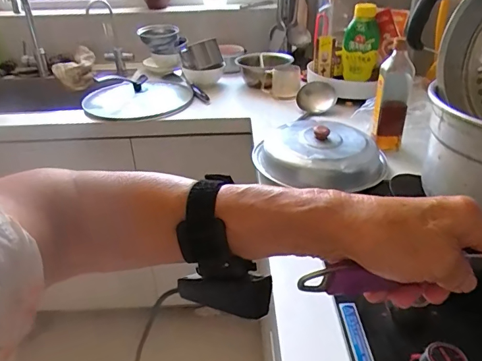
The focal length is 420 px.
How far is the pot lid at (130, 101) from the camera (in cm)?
125.5
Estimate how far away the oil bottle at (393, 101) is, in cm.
93.0
